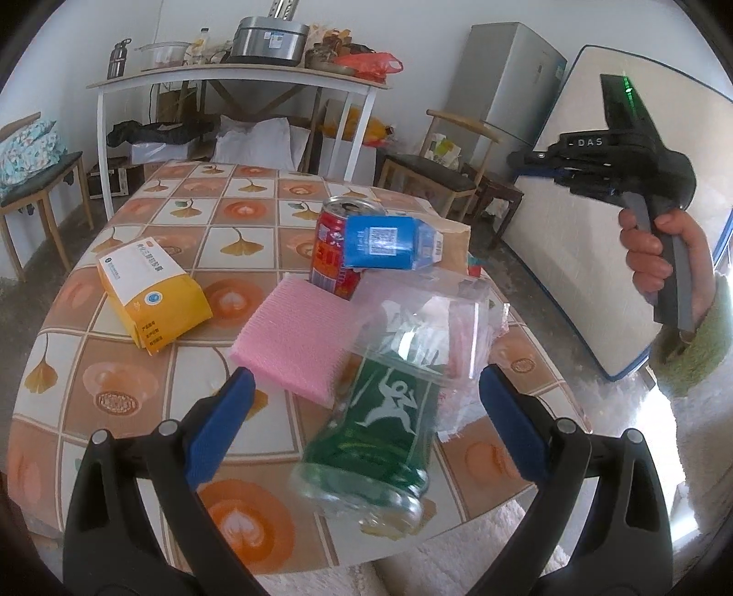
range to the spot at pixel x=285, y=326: 206 mm.
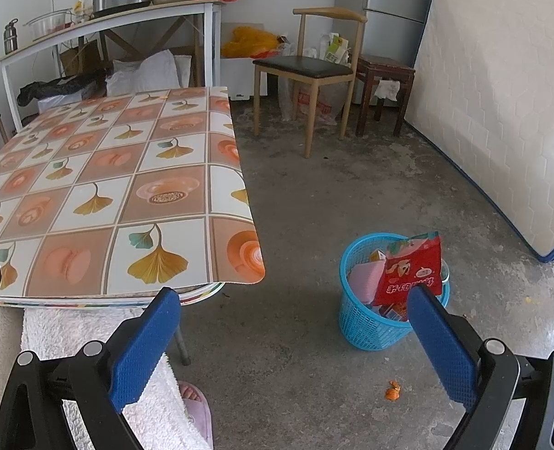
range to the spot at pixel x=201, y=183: 308 mm.
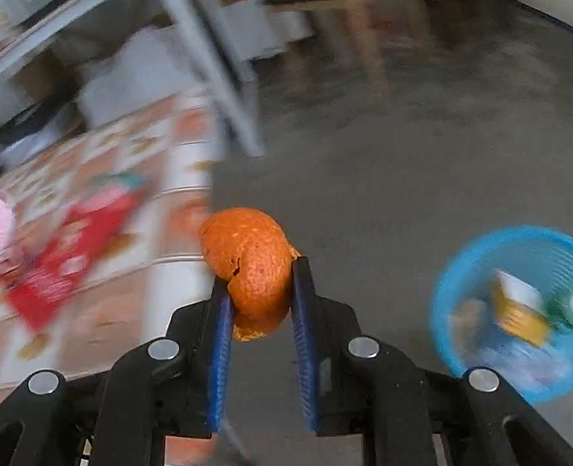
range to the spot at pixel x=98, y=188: 459 mm.
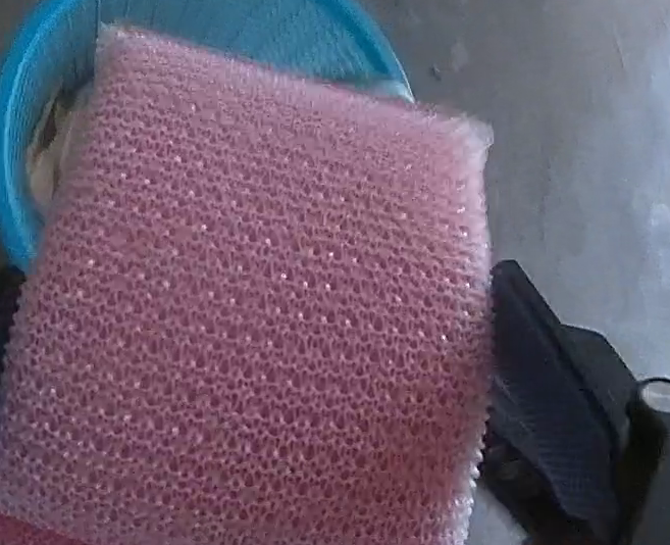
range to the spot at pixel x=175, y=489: 89 mm.
